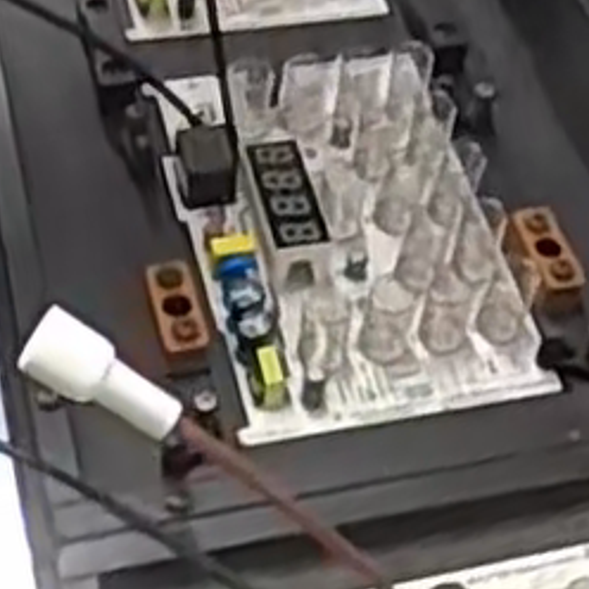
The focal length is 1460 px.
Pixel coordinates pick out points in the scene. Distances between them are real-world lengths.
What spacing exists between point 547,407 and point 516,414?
10 mm

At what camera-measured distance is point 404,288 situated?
0.424 meters

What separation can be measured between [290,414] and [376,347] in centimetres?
3.4

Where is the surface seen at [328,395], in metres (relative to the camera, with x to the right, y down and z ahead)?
(0.009, 0.027, 0.398)

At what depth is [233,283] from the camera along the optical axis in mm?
407

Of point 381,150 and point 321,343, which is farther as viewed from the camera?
point 381,150

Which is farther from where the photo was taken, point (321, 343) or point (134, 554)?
point (321, 343)

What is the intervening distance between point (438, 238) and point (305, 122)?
62mm

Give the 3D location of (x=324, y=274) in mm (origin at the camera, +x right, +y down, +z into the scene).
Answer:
(9, -6, 421)

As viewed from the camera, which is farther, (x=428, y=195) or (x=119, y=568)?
(x=428, y=195)

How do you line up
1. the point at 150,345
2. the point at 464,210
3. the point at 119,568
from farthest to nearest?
the point at 464,210 → the point at 150,345 → the point at 119,568

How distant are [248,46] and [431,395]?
149 millimetres

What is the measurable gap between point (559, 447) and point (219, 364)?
92 millimetres

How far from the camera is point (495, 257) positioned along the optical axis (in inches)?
16.83

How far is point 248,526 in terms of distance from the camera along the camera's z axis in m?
0.364

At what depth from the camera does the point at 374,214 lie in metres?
0.444

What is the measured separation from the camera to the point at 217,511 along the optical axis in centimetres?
36.4

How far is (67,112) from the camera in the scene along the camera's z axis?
435 mm

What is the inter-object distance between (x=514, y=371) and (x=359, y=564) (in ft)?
0.260

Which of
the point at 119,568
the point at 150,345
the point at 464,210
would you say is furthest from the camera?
the point at 464,210

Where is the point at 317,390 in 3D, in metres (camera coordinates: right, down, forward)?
(0.006, 0.026, 0.396)

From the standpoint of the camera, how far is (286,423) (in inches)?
15.51

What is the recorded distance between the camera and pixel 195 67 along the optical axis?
481 millimetres
